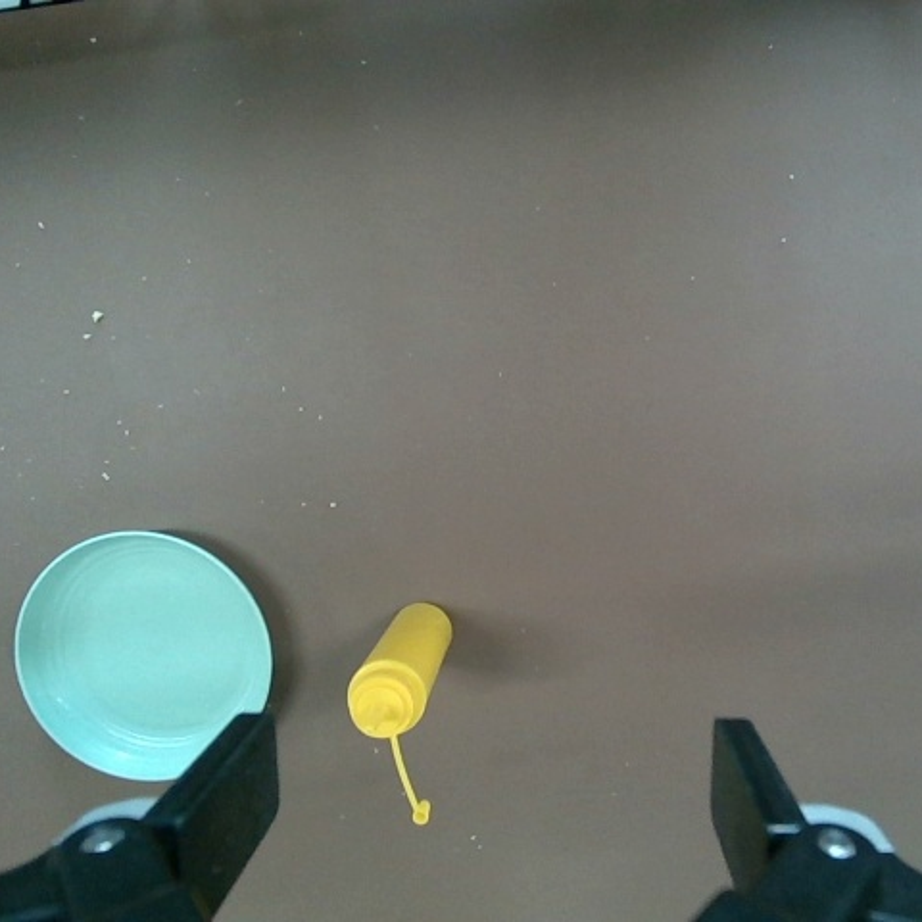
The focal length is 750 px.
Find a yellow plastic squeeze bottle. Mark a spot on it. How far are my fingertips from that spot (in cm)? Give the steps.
Where the fingertips would meet: at (501, 734), depth ≈ 16.4 cm
Yellow plastic squeeze bottle: at (388, 686), depth ≈ 44.0 cm
Forward = object depth - fingertip depth = 44.0 - 16.4 = 27.6 cm
Right of the fingertips ≈ -8.5 cm
Down from the fingertips ≈ 7.2 cm
Distance = √(forward² + right² + down²) = √(27.6² + (-8.5)² + 7.2²) = 29.8 cm
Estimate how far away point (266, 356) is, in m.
0.565
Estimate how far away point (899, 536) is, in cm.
57.1
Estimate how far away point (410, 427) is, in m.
0.568
